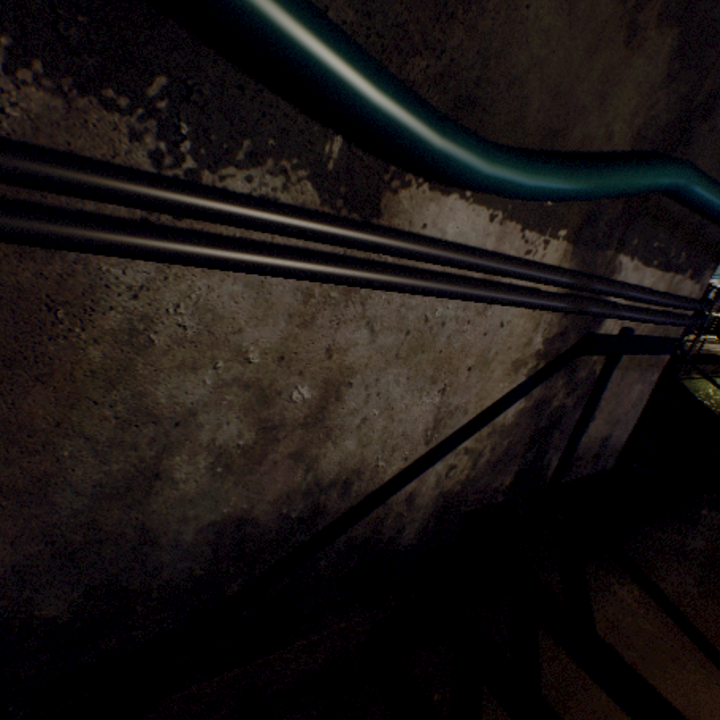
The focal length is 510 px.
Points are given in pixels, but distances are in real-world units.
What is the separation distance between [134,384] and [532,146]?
1269 millimetres

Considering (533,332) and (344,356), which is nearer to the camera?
(344,356)

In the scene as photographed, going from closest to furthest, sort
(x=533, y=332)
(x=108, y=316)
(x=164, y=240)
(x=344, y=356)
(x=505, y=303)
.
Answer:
1. (x=164, y=240)
2. (x=108, y=316)
3. (x=344, y=356)
4. (x=505, y=303)
5. (x=533, y=332)

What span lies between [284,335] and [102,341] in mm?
409

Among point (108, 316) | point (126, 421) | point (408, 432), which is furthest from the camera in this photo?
point (408, 432)

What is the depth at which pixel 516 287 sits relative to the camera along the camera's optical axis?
1.63 m

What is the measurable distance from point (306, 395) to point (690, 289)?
7.67ft

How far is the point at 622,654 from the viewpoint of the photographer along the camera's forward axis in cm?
176

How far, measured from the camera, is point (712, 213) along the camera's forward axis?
2077 mm

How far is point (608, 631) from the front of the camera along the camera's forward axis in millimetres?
1841

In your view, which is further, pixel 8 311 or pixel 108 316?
pixel 108 316

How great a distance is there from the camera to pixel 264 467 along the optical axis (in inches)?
59.4

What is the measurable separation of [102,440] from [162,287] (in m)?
0.38

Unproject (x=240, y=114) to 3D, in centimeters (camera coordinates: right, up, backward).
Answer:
(-23, 49, -102)

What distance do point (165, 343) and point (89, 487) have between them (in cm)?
39

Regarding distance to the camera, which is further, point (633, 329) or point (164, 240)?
point (633, 329)

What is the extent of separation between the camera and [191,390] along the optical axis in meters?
1.26

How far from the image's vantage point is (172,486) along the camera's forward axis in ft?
4.48

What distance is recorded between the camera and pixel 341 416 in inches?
62.5

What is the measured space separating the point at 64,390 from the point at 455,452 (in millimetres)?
1407

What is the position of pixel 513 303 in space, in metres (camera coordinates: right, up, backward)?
(0.52, 0.19, -1.65)

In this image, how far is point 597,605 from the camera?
1960 millimetres

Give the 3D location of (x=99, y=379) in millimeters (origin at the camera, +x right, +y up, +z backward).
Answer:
(-544, -39, -1134)
